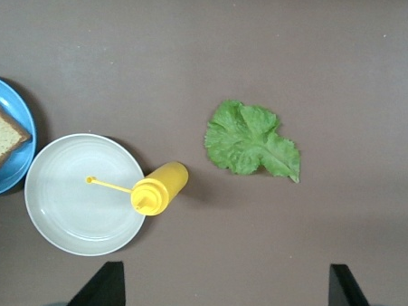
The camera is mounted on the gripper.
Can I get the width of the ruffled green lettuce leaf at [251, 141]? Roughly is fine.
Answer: About 6 inches.
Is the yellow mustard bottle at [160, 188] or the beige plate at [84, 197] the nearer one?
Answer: The yellow mustard bottle.
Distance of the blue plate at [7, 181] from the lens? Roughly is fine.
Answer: About 22 inches.
